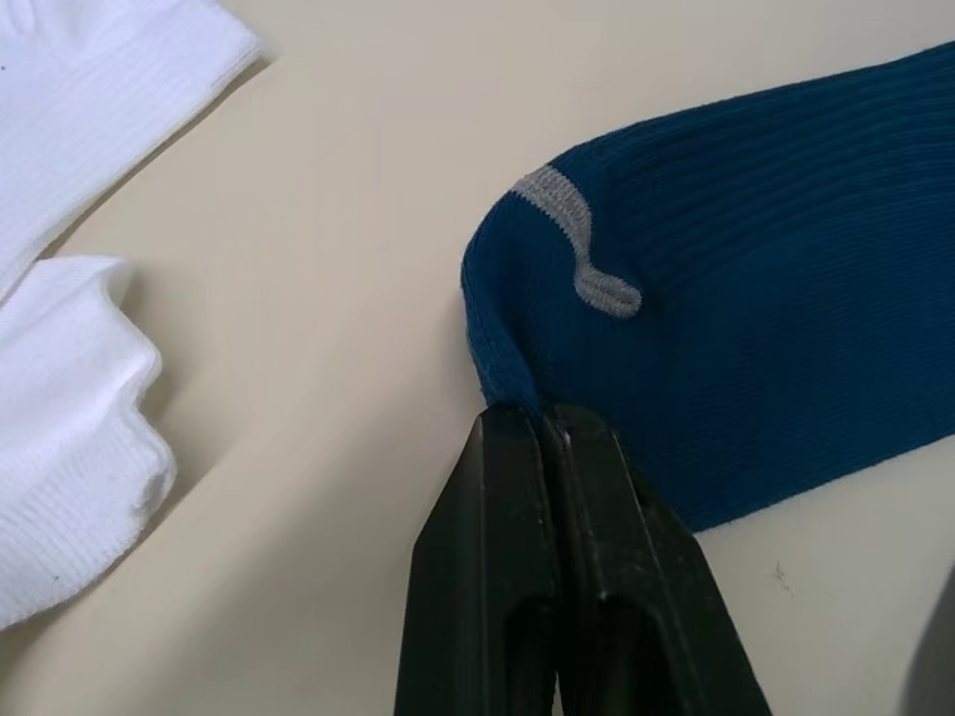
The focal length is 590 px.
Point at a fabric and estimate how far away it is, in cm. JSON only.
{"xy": [724, 276], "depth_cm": 11.2}
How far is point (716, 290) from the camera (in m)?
0.112
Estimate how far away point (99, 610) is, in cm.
9.9
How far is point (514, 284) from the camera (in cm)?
10.3
